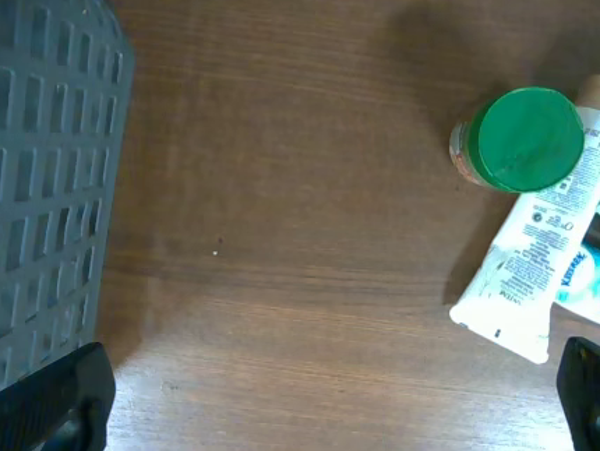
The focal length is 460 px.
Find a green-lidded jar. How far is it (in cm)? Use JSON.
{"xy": [515, 147], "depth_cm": 27.8}
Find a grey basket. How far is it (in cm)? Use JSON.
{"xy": [13, 53], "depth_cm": 20.2}
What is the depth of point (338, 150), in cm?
36.4
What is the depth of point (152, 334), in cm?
38.2
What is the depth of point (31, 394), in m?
0.071
